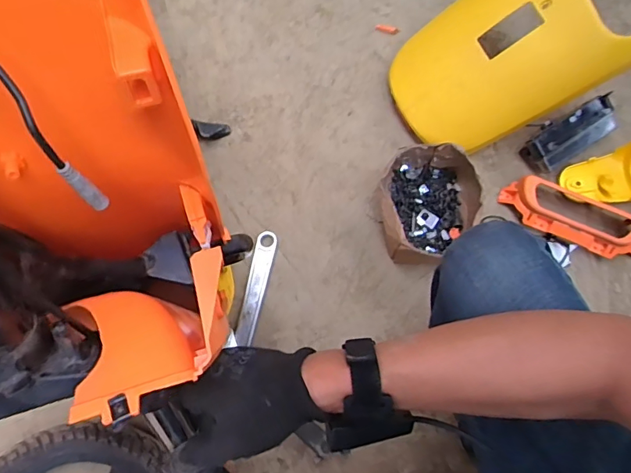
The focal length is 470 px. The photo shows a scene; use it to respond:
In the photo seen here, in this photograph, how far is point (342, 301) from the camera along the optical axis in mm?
843

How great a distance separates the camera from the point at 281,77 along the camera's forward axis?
97.7cm

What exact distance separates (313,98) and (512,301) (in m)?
0.688

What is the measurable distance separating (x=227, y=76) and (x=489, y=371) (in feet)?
2.734

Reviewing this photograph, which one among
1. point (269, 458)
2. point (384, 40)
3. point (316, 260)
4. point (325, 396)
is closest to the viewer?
point (325, 396)

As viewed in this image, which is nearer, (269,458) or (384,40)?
(269,458)

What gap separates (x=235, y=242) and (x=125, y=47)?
239 mm

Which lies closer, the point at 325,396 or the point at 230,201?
the point at 325,396

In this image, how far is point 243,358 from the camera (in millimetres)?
366

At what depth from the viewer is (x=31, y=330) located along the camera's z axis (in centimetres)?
30.0

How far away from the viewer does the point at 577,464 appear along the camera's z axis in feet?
1.235

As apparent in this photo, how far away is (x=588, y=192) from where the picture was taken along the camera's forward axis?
34.26 inches

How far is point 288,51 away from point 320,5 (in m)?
0.138

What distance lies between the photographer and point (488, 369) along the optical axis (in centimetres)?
32.1

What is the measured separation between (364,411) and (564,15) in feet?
2.451

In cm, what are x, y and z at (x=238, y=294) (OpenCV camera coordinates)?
(-13.6, 10.3, 83.6)

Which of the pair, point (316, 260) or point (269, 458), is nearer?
point (269, 458)

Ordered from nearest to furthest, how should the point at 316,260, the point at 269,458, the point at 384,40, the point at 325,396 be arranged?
1. the point at 325,396
2. the point at 269,458
3. the point at 316,260
4. the point at 384,40

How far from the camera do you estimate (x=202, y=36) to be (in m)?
0.990

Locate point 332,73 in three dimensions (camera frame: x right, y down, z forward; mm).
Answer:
(35, -337, 963)

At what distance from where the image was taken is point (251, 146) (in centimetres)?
93.1

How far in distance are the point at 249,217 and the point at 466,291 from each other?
56.1 centimetres

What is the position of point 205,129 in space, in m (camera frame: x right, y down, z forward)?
(-0.210, -0.203, 0.896)
